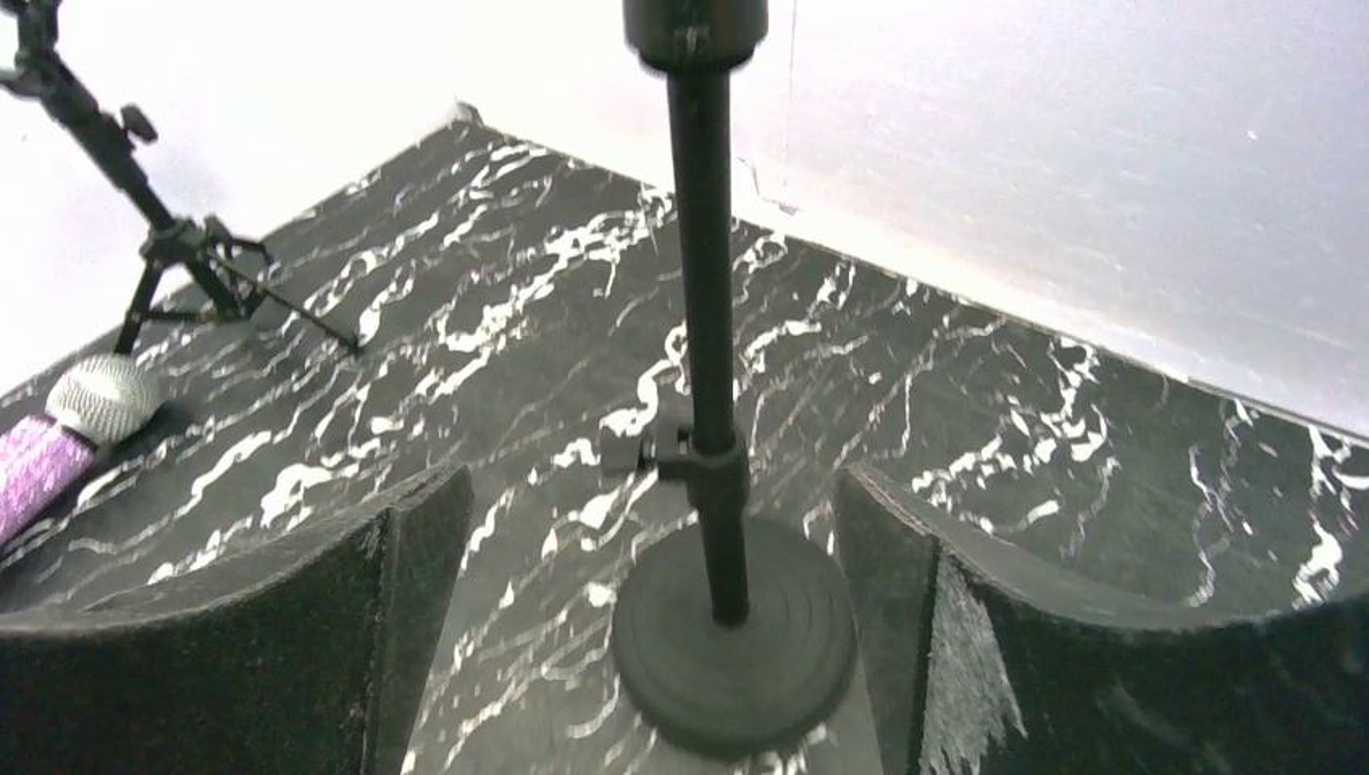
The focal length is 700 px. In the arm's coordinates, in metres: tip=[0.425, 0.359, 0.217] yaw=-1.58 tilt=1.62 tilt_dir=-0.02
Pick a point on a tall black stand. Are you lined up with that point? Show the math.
Tall black stand: at (733, 625)
Spot straight below the gripper: (721, 742)
Gap right in the picture ≈ 0.009 m
Gap up in the picture ≈ 0.046 m
Picture right, in the arm's axes = (cos(yaw), sin(yaw)) = (cos(-1.58), sin(-1.58)) = (-0.009, -1.000)
Picture up, in the arm's axes = (-sin(yaw), cos(yaw)) = (1.000, -0.009)
Move = gap right × picture right + gap up × picture up = 0.009 × (-0.009, -1.000) + 0.046 × (1.000, -0.009) = (0.046, -0.009) m
New position = tip + move = (0.425, 0.359) + (0.046, -0.009) = (0.471, 0.350) m
Length of the move = √(0.046² + (-0.009)²) = 0.047 m
Lined up (within 0.02 m)? 0.047 ≥ 0.02, so no
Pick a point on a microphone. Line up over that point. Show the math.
Microphone: at (107, 391)
Spot straight below the gripper: (721, 742)
Gap right in the picture ≈ -0.362 m
Gap up in the picture ≈ 0.206 m
Picture right, in the arm's axes = (cos(yaw), sin(yaw)) = (cos(-1.58), sin(-1.58)) = (-0.009, -1.000)
Picture up, in the arm's axes = (-sin(yaw), cos(yaw)) = (1.000, -0.009)
Move = gap right × picture right + gap up × picture up = -0.362 × (-0.009, -1.000) + 0.206 × (1.000, -0.009) = (0.209, 0.360) m
New position = tip + move = (0.425, 0.359) + (0.209, 0.360) = (0.634, 0.719) m
Length of the move = √(0.209² + 0.360²) = 0.416 m
Lined up already (within 0.02 m)? 0.416 ≥ 0.02, so no
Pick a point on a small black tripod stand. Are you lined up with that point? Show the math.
Small black tripod stand: at (192, 246)
Spot straight below the gripper: (721, 742)
Gap right in the picture ≈ -0.320 m
Gap up in the picture ≈ 0.289 m
Picture right, in the arm's axes = (cos(yaw), sin(yaw)) = (cos(-1.58), sin(-1.58)) = (-0.009, -1.000)
Picture up, in the arm's axes = (-sin(yaw), cos(yaw)) = (1.000, -0.009)
Move = gap right × picture right + gap up × picture up = -0.320 × (-0.009, -1.000) + 0.289 × (1.000, -0.009) = (0.292, 0.317) m
New position = tip + move = (0.425, 0.359) + (0.292, 0.317) = (0.717, 0.676) m
Length of the move = √(0.292² + 0.317²) = 0.431 m
Lined up (within 0.02 m)? 0.431 ≥ 0.02, so no
